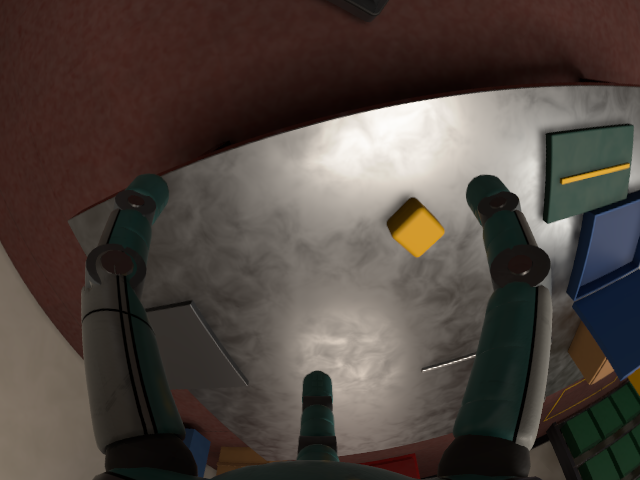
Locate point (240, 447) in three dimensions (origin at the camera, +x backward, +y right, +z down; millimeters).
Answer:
(-2564, -847, 2210)

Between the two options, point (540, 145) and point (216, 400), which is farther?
point (216, 400)

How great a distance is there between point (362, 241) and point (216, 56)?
3.270 ft

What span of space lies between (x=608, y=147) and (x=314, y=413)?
0.619 m

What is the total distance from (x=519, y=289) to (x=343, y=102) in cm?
114.6

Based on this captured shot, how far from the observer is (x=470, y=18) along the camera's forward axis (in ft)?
2.852

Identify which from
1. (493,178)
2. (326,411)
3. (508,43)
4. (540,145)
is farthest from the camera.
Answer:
(508,43)

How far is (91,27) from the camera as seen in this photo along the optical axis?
81.6cm

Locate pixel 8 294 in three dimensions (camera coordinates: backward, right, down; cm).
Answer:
(-133.9, -235.7, 41.2)

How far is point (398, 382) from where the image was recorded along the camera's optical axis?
636 mm

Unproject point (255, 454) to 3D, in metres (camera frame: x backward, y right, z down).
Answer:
(-2.467, -0.664, 2.207)

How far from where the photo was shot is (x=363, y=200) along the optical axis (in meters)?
0.416

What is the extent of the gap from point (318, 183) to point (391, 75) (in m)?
0.872

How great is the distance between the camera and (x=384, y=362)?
594 millimetres

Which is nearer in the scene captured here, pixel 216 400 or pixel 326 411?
pixel 326 411

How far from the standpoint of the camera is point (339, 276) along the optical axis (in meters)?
0.480

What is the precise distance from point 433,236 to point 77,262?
195.9cm

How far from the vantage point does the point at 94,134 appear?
3.511ft

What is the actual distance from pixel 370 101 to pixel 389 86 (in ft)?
0.324

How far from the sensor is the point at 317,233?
17.37 inches

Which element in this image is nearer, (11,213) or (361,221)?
(361,221)

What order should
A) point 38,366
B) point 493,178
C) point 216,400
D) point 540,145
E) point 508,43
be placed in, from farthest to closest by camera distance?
point 38,366 → point 508,43 → point 216,400 → point 540,145 → point 493,178

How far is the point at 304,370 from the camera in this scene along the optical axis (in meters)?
0.602
